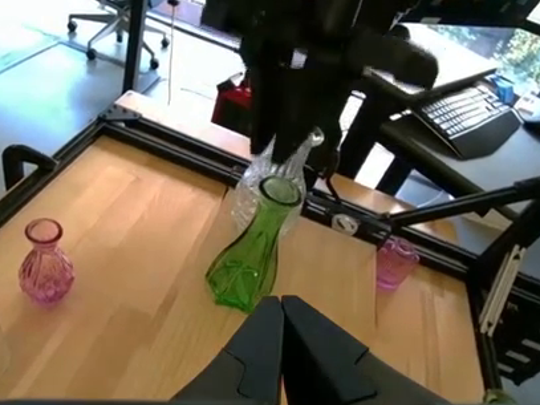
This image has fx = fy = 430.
the pink translucent bottle-shaped vase at (45, 272) forward separation from fingertips along the tool axis (millimeters):
339
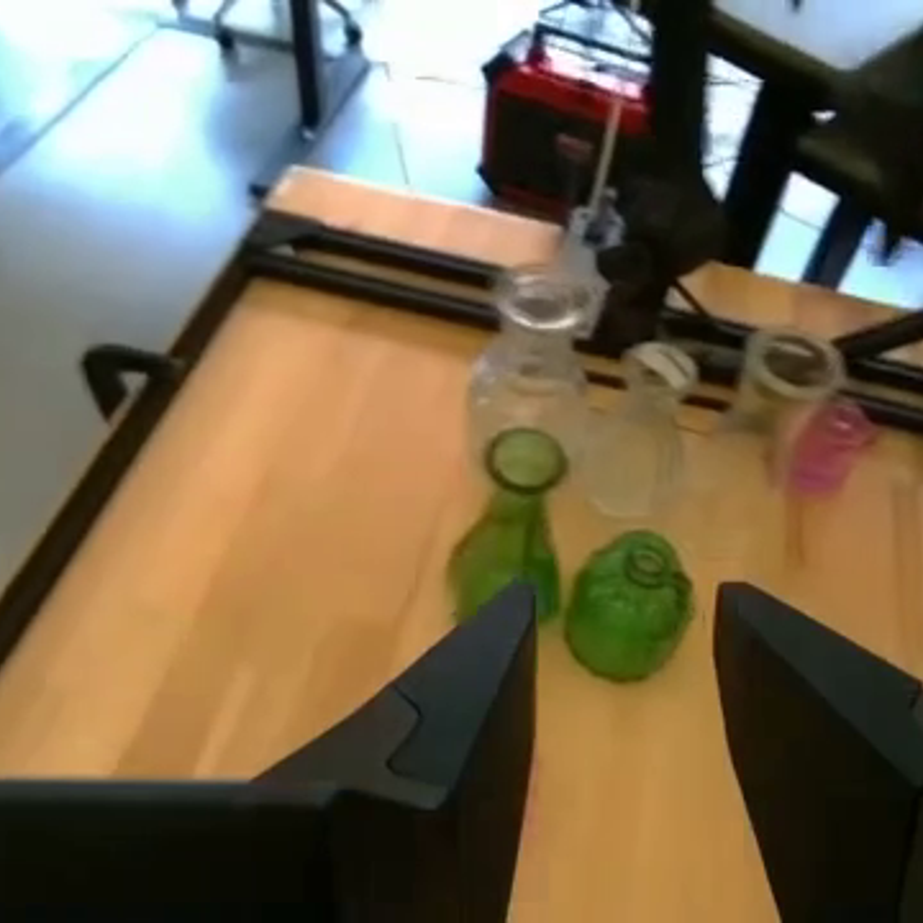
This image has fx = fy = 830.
the green vase at (631, 588) forward separation from fingertips along the tool axis (millimeters):
267
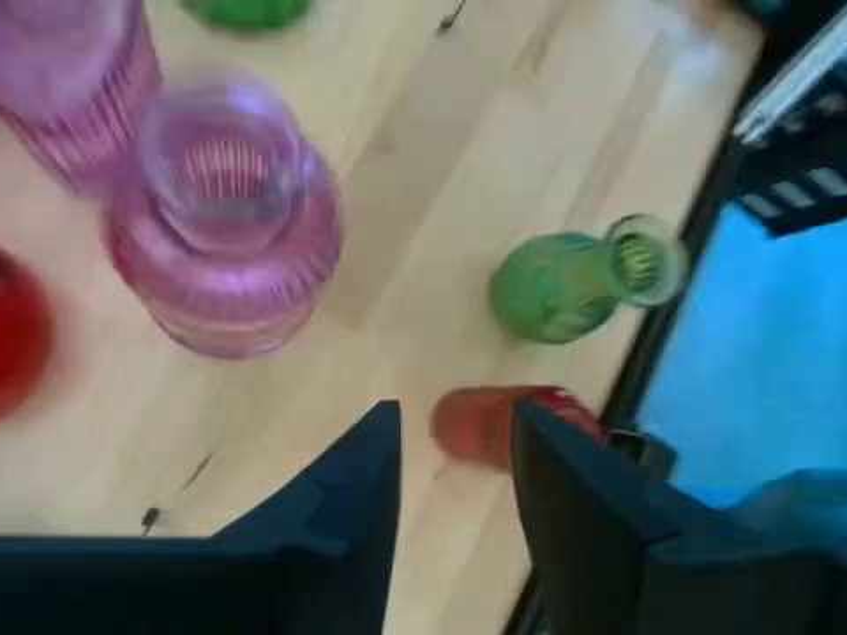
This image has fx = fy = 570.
the green vase at (562, 283) forward separation from fingertips along the tool axis (millimeters):
238
